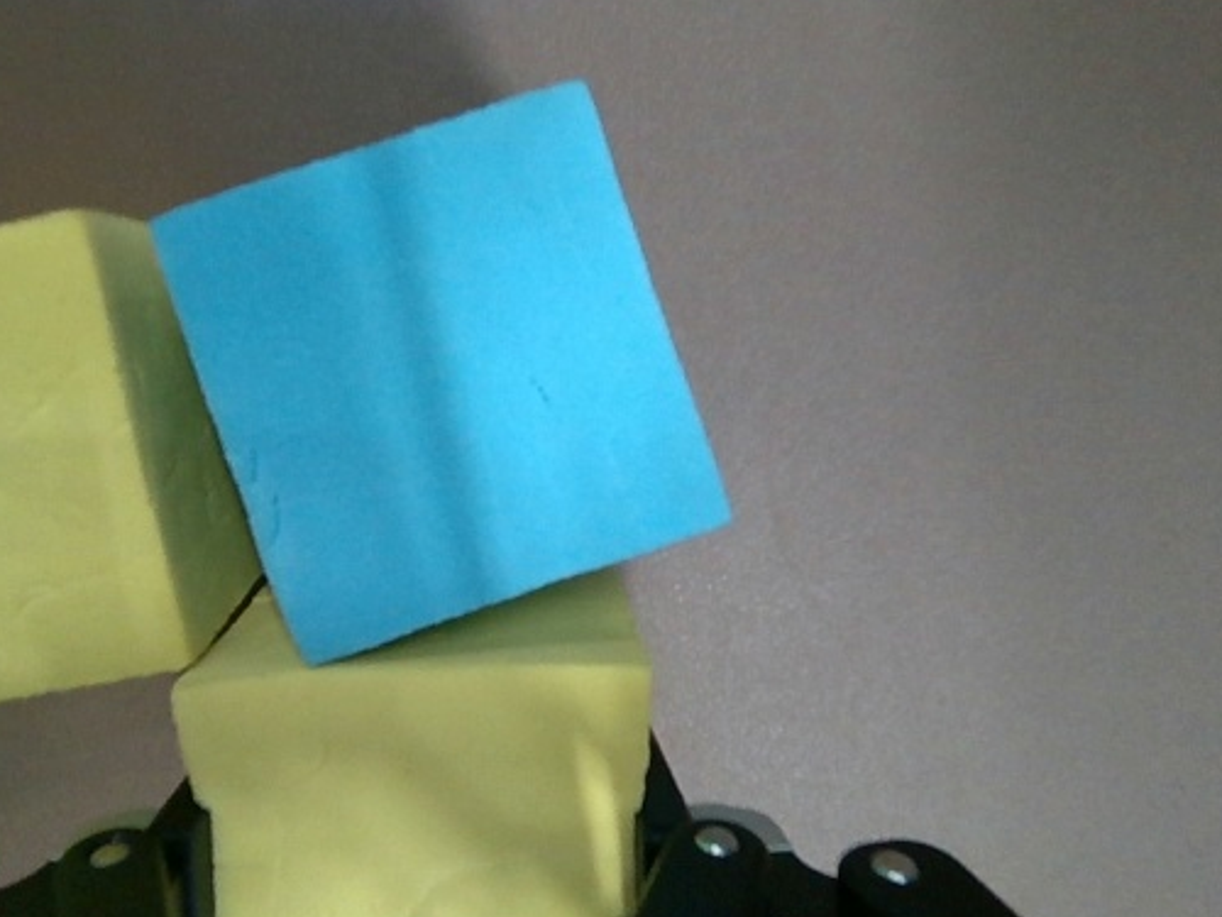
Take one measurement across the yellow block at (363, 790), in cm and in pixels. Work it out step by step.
Physical size ≈ 5.8 cm
Edge pixels: (201, 799), (643, 777)
Apparent size = √((643 - 201)² + (799 - 777)²) = 443 px
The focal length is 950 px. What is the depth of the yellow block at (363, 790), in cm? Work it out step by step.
Depth = focal length · physical size / apparent size = 950 · 5.8 / 443 = 12.4 cm
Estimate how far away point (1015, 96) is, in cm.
18.2
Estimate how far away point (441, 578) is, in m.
0.12
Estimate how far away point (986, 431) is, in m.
0.19
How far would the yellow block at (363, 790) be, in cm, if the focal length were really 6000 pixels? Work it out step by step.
Depth = focal length · physical size / apparent size = 6000 · 5.8 / 443 = 78.6 cm
